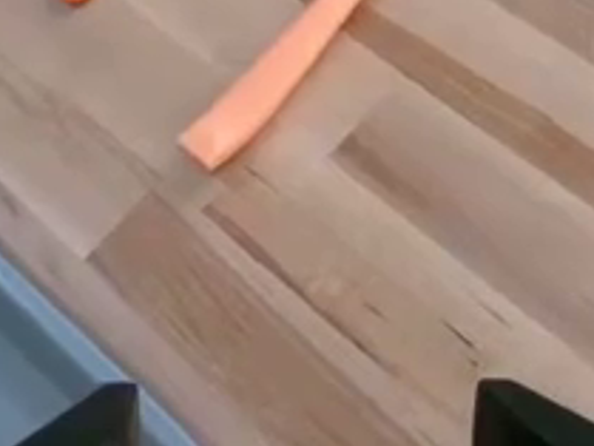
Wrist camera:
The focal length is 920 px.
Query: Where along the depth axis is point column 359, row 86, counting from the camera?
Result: 360 mm
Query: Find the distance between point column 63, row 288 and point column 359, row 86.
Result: 137 mm
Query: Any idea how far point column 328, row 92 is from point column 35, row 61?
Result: 126 mm
